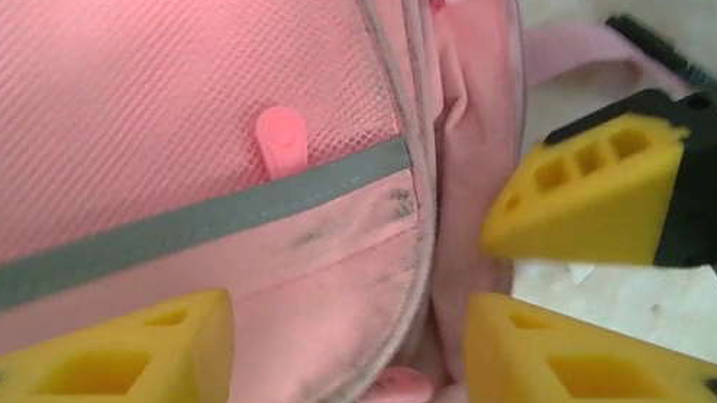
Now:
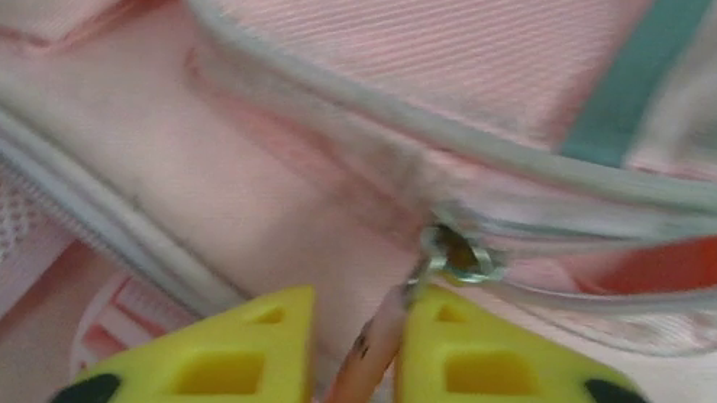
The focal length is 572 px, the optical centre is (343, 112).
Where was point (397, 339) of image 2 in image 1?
on the gripper
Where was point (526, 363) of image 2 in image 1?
on the gripper
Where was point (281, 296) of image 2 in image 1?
on the gripper
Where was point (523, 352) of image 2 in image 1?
on the gripper
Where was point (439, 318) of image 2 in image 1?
on the gripper
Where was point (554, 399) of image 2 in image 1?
on the gripper
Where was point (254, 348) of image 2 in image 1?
on the gripper
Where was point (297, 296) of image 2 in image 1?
on the gripper
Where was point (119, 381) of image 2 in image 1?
on the gripper
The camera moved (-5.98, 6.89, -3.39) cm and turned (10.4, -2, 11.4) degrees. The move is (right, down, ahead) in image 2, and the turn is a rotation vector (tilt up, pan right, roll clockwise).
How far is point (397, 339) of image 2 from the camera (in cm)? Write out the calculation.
Same point in image 1: it moves with the camera, so can't triangulate
Depth by eye ~ 7.8 cm
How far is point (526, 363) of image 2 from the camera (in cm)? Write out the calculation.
Same point in image 1: it moves with the camera, so can't triangulate
Depth by eye ~ 7.0 cm
